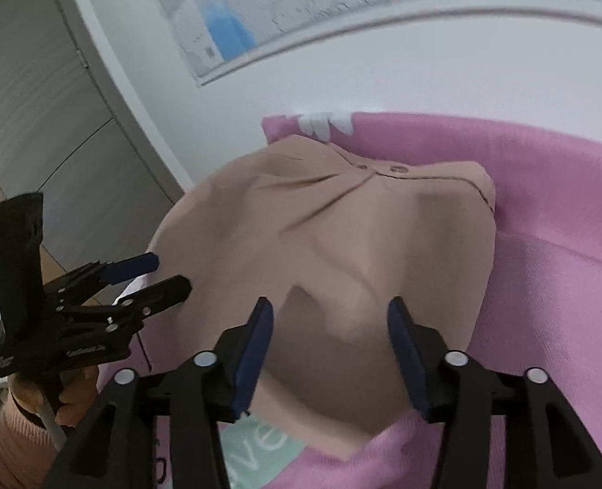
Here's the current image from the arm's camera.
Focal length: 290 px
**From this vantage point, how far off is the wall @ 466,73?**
16.7 cm

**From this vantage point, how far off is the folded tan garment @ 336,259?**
15.2 cm

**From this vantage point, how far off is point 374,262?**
14.7 cm

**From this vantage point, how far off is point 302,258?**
15.9 cm

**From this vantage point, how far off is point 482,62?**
15.0 cm

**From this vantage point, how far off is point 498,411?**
5.8 cm

